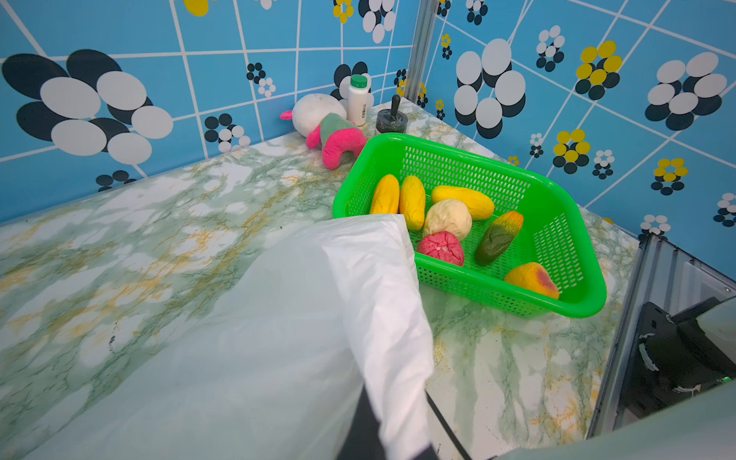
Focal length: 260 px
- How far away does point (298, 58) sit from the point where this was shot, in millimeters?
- ~553 millimeters.
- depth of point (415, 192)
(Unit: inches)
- ~17.9 inches.
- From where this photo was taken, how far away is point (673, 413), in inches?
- ~3.7 inches.
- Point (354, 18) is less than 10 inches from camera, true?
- Nope.
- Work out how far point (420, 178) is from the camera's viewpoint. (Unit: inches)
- ~20.2 inches.
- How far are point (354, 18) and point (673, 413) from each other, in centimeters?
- ~72.1 centimeters.
